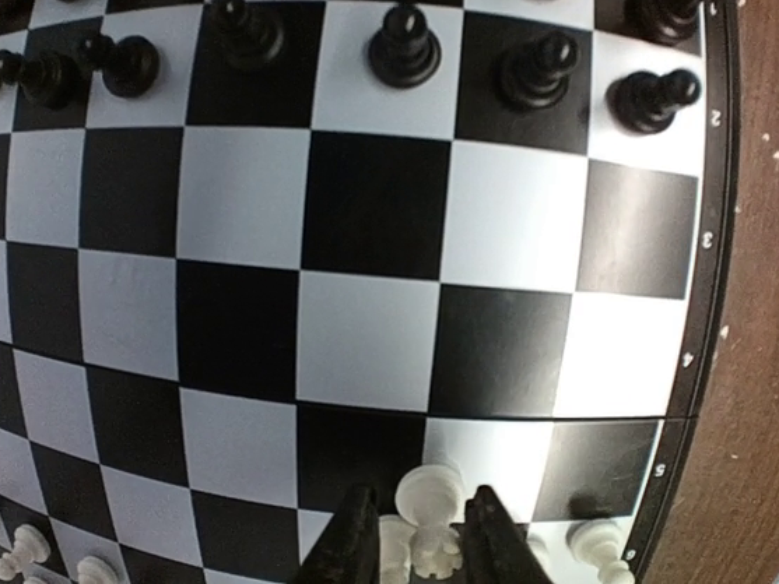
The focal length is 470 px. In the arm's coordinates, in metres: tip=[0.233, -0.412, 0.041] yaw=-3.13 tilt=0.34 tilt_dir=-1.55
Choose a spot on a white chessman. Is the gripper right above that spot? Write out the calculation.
White chessman: at (430, 496)
Spot straight below the gripper: (421, 506)
Gap right in the picture ~ 0.002 m
Gap up in the picture ~ 0.001 m
Picture right, in the arm's axes = (cos(yaw), sin(yaw)) = (cos(-3.13), sin(-3.13)) = (-1.000, -0.012)
Picture up, in the arm's axes = (-sin(yaw), cos(yaw)) = (0.012, -1.000)
Move = gap right * picture right + gap up * picture up = 0.002 * (-1.000, -0.012) + 0.001 * (0.012, -1.000) = (-0.002, -0.001) m
New position = tip + move = (0.233, -0.412) + (-0.002, -0.001) = (0.231, -0.413) m
Length of the move = sqrt((-0.002)**2 + (-0.001)**2) = 0.002 m
Lined up (within 0.02 m)? 0.002 < 0.02, so yes
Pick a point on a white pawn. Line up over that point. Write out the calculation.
White pawn: at (595, 545)
Spot straight below the gripper: (421, 506)
Gap right in the picture ~ 0.048 m
Gap up in the picture ~ -0.026 m
Picture right, in the arm's axes = (cos(yaw), sin(yaw)) = (cos(-3.13), sin(-3.13)) = (-1.000, -0.012)
Picture up, in the arm's axes = (-sin(yaw), cos(yaw)) = (0.012, -1.000)
Move = gap right * picture right + gap up * picture up = 0.048 * (-1.000, -0.012) + (-0.026) * (0.012, -1.000) = (-0.048, 0.025) m
New position = tip + move = (0.233, -0.412) + (-0.048, 0.025) = (0.185, -0.387) m
Length of the move = sqrt((-0.048)**2 + 0.025**2) = 0.054 m
Lined up before moving (within 0.02 m)? 0.054 >= 0.02, so no
